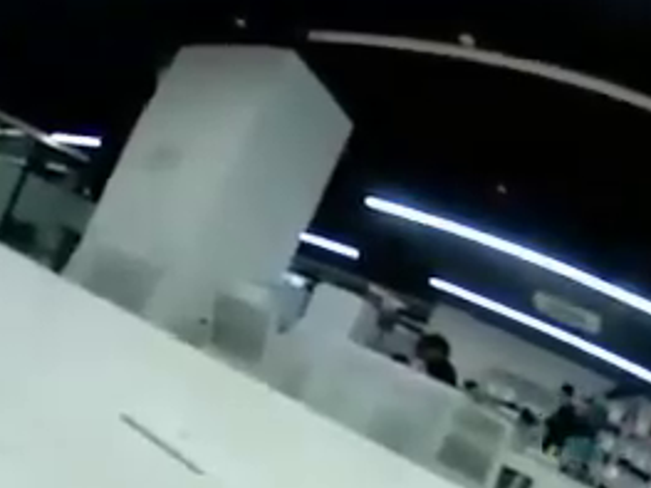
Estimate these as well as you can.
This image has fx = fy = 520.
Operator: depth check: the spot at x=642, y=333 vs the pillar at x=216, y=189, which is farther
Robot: The spot at x=642, y=333
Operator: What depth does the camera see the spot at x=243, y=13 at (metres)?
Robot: 3.081 metres
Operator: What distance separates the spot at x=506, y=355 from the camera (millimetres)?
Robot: 3873 millimetres
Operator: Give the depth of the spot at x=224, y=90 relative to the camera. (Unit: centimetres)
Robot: 324.5 centimetres
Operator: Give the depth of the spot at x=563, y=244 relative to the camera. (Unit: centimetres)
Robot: 388.0 centimetres
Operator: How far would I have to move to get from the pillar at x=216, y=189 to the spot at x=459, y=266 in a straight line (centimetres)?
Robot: 207.2 centimetres
